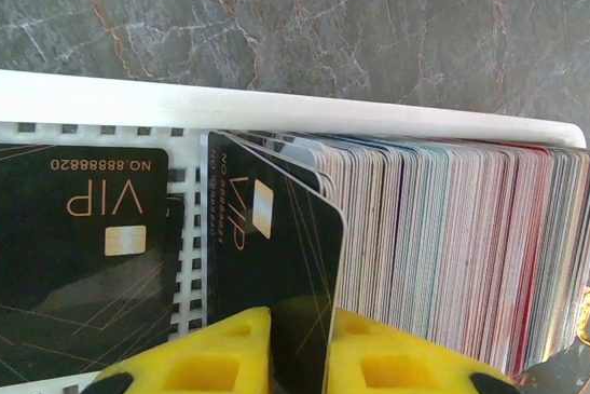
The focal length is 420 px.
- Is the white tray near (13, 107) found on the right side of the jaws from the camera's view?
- no
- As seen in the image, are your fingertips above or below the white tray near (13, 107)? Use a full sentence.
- The fingertips appear below the white tray near (13, 107) in the image.
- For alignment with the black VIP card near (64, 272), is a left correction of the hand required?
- yes
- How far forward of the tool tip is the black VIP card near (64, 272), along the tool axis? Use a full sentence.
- The forward offset of the black VIP card near (64, 272) from the gripper's fingertips along the approach axis is 2.1 centimetres.
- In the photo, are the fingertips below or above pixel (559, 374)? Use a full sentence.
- The fingertips appear above pixel (559, 374) in the photo.
